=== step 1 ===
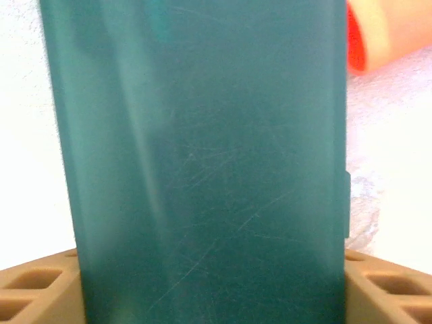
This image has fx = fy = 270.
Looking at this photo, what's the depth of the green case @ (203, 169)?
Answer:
Approx. 6.8 centimeters.
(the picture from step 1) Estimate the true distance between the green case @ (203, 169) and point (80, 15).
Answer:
Approx. 4.7 centimeters.
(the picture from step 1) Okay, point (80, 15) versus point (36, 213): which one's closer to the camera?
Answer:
Point (80, 15).
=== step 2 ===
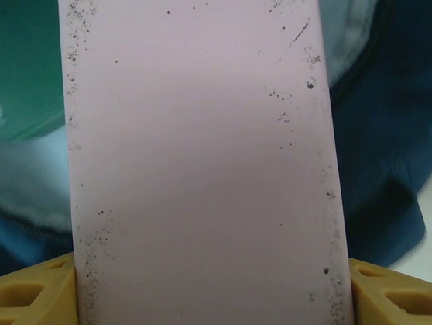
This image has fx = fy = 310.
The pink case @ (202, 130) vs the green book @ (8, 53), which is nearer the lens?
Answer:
The pink case.
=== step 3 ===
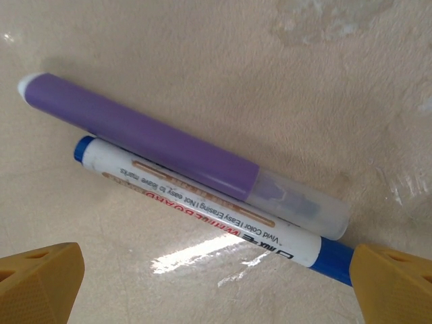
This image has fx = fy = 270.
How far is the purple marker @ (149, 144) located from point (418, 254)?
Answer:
Approx. 11.2 centimeters.
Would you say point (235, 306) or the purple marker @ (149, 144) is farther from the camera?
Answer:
Point (235, 306).
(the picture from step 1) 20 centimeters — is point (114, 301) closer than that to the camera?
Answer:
Yes.
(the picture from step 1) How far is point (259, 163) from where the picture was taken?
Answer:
Approx. 6.9 centimeters.
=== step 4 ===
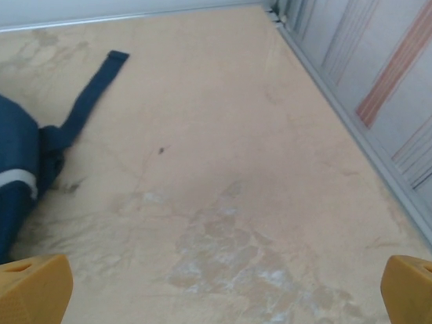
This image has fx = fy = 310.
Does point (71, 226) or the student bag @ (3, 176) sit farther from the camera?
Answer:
Point (71, 226).
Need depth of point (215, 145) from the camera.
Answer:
Approx. 34.0 centimeters.
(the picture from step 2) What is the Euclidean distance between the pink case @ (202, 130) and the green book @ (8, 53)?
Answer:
Approx. 13.9 centimeters.
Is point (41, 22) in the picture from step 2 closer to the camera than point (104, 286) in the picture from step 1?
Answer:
No.
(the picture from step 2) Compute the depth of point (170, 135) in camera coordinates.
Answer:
Approx. 7.2 centimeters.
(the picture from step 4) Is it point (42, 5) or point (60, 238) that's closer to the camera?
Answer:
Point (60, 238).
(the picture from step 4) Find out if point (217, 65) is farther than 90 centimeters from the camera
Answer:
No.
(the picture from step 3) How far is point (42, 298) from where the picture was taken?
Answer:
Approx. 7.5 centimeters.
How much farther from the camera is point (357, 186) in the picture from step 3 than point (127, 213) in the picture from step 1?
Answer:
2.9 centimeters.
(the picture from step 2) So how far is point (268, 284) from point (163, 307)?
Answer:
Approx. 2.4 centimeters.
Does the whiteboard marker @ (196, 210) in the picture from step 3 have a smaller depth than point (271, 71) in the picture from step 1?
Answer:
No.
